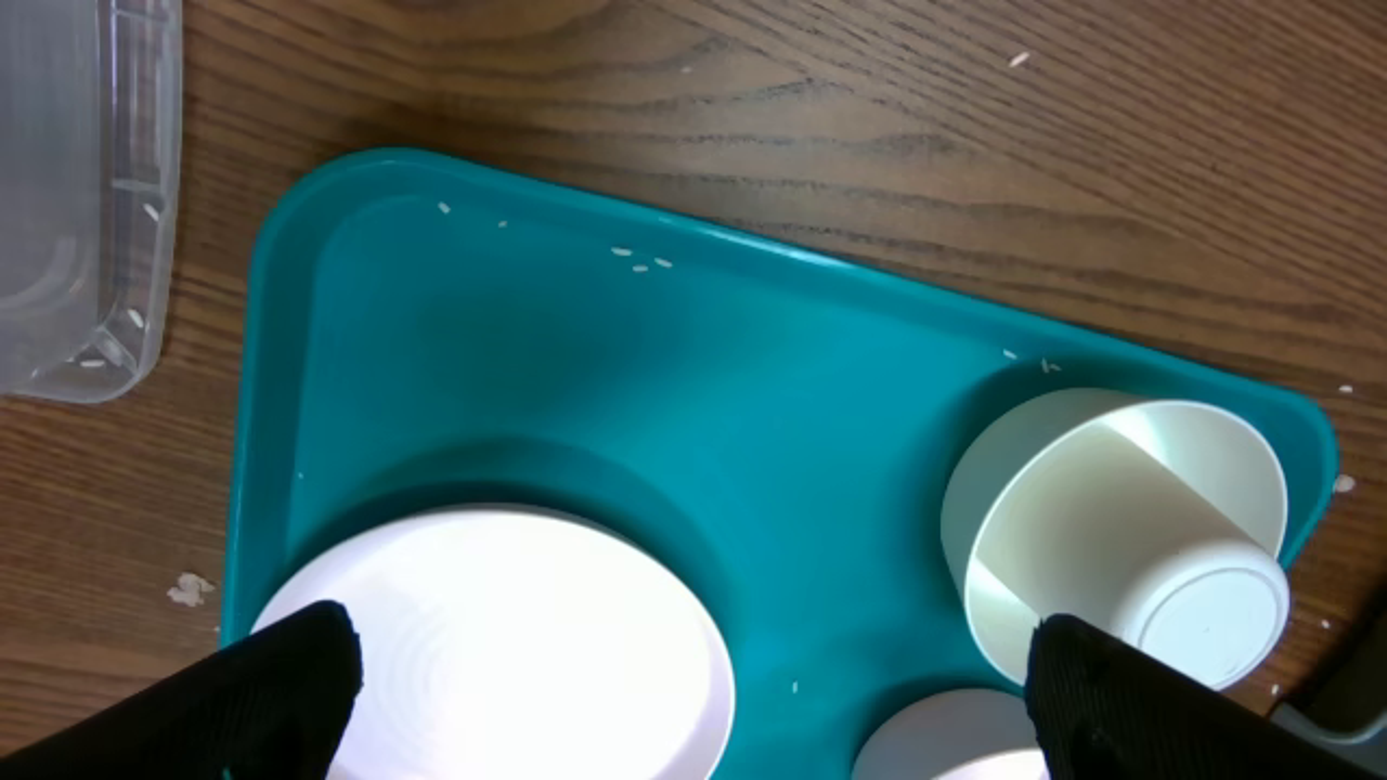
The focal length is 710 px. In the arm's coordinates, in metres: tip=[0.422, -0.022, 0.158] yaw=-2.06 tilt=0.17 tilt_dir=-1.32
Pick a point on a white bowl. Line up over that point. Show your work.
White bowl: at (547, 661)
Where the gripper would land: (636, 334)
Offset right in the picture ≈ -0.039 m
Offset up in the picture ≈ -0.137 m
Picture right, in the arm's axes = (cos(yaw), sin(yaw)) = (cos(-2.06), sin(-2.06)) = (-0.470, -0.883)
Picture up, in the arm's axes = (-sin(yaw), cos(yaw)) = (0.883, -0.470)
Move = offset right × picture right + offset up × picture up = -0.039 × (-0.470, -0.883) + (-0.137) × (0.883, -0.470) = (-0.103, 0.099) m
Goal = tip + move = (0.422, -0.022) + (-0.103, 0.099) = (0.319, 0.077) m
Length of the move = √((-0.103)² + 0.099²) = 0.143 m
Lined up before the move (within 0.02 m)? 0.143 ≥ 0.02, so no
